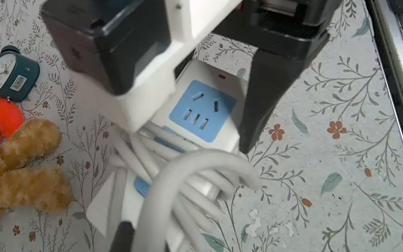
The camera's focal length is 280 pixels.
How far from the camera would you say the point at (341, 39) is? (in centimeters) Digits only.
37.8

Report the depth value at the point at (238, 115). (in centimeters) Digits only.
17.7

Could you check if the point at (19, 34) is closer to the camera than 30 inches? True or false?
True

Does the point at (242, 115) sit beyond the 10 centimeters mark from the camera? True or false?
True

